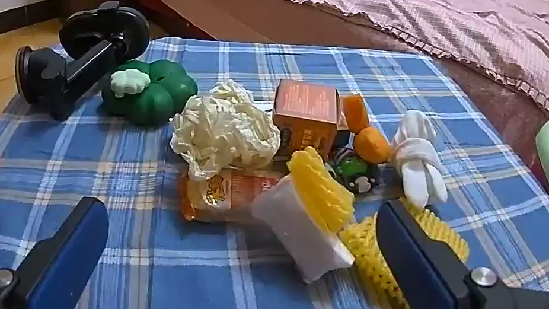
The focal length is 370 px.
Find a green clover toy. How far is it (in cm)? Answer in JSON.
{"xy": [144, 93], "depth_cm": 33.2}
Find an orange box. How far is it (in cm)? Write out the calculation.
Location: (306, 109)
Edges: (273, 119), (338, 119)
Size in pixels = 338 - 273 = 65 px
Real size ~ 4.8 cm
Depth = focal length * real size / size in pixels = 370 * 4.8 / 65 = 27.3 cm
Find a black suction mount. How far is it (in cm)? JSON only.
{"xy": [105, 37], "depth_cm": 39.7}
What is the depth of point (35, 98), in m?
0.338
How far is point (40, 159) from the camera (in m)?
0.284
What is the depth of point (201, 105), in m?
0.264
